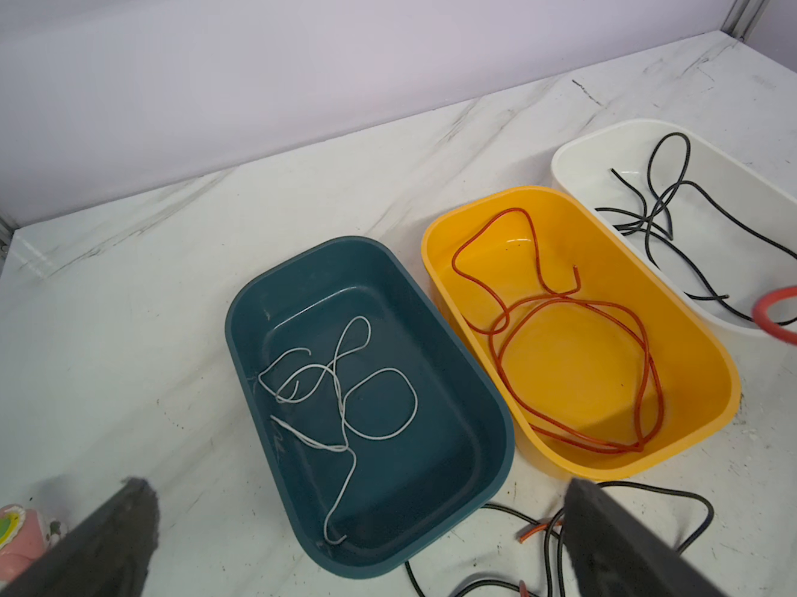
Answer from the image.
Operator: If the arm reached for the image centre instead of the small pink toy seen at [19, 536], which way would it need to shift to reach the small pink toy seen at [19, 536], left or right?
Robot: Left
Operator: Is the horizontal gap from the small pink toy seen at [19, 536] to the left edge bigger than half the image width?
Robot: No
